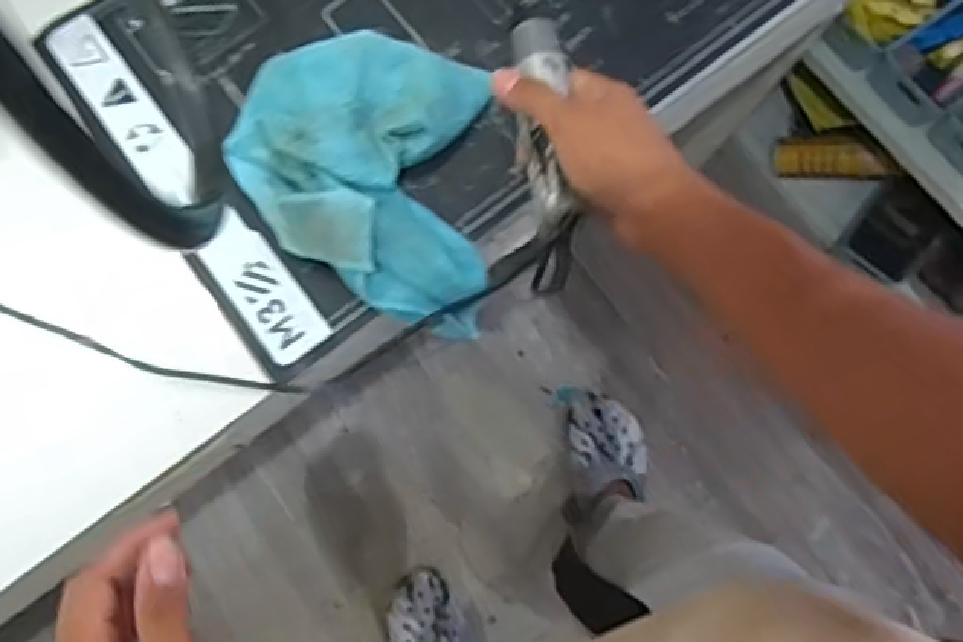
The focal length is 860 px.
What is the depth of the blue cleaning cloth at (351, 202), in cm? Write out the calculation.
Edges: (374, 30), (374, 308)
True span ≈ 19.7 cm
Span in the image = 308 − 30 = 278 px
Distance from the camera = focal length × true span / span in the image = 860 × 19.7 / 278 = 60.9 cm
